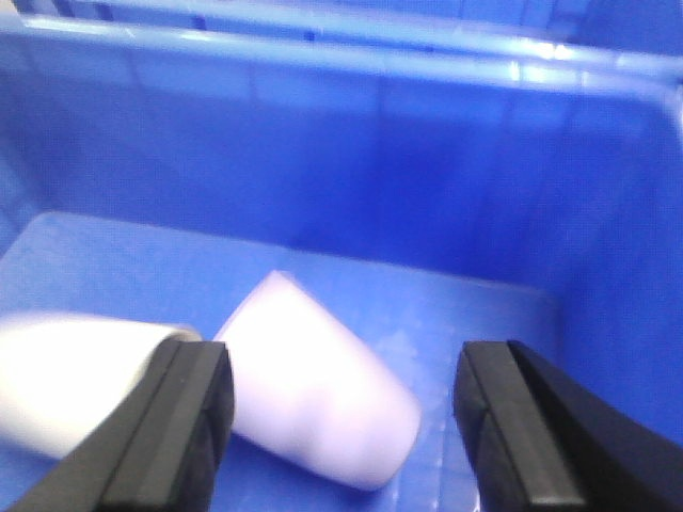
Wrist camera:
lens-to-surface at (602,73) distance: 0.256 m
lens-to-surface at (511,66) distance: 0.259 m
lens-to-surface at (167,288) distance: 0.371 m
